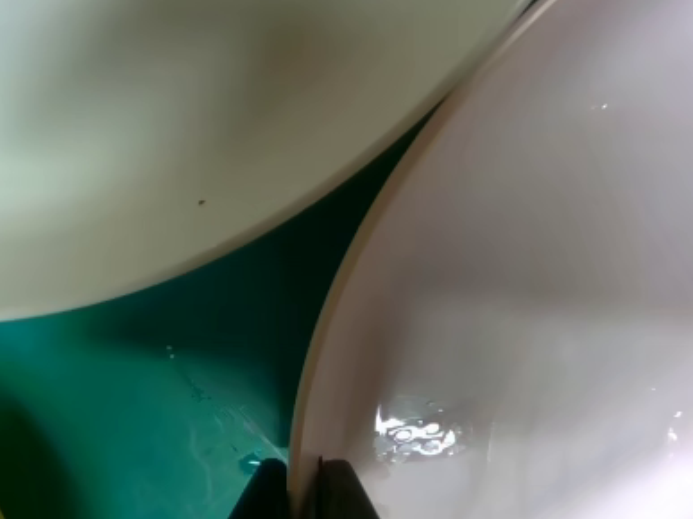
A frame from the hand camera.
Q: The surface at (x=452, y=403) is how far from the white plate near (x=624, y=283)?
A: about 0.034 m
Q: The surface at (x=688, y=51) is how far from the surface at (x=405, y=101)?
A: about 0.042 m
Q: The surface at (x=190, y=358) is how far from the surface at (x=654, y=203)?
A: about 0.080 m
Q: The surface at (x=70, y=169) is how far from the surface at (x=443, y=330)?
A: about 0.064 m
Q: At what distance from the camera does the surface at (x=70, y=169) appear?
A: about 0.086 m
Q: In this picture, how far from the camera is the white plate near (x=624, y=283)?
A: about 0.098 m
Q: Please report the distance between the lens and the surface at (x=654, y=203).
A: about 0.094 m
